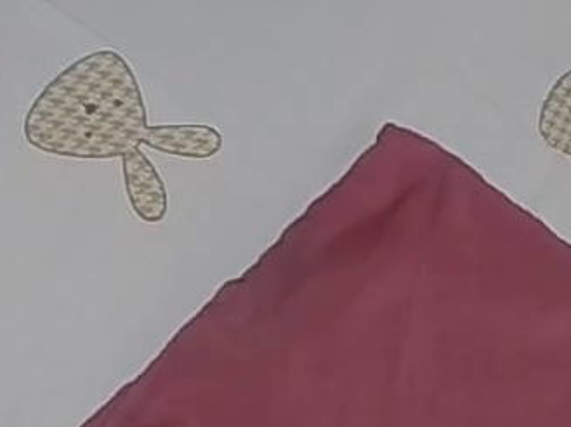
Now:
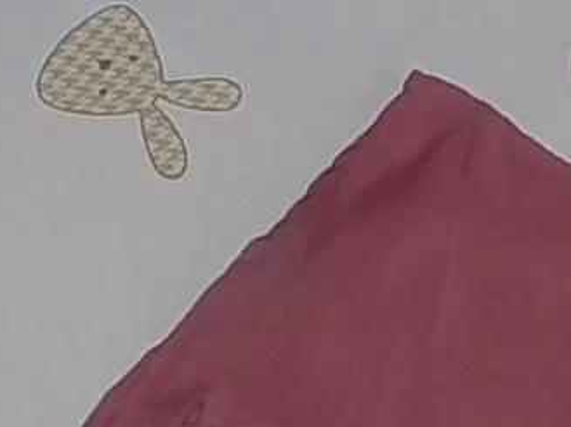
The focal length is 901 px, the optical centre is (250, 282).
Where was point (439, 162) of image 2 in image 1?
[409, 212]
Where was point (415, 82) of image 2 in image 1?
[388, 134]
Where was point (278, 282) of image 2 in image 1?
[250, 323]
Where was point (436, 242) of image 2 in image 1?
[403, 289]
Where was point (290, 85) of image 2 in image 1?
[268, 134]
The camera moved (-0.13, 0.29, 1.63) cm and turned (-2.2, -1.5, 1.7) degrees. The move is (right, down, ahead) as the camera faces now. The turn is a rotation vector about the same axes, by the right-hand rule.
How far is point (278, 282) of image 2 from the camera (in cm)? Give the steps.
Match in image 1: (250, 323)
Lens distortion: small
Corrected for the turn = (250, 323) rotated by (2.2, 1.5, -1.7) degrees = (274, 288)
Parallax in y = 288 - 282 = 6 px, too small to triangulate
Depth by eye ~ 35.5 cm
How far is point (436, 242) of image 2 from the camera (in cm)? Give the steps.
Match in image 1: (403, 289)
Lens distortion: small
Corrected for the turn = (403, 289) rotated by (2.2, 1.5, -1.7) degrees = (427, 249)
Parallax in x = 427 - 436 = -9 px, too small to triangulate
Depth by eye ~ 37.8 cm
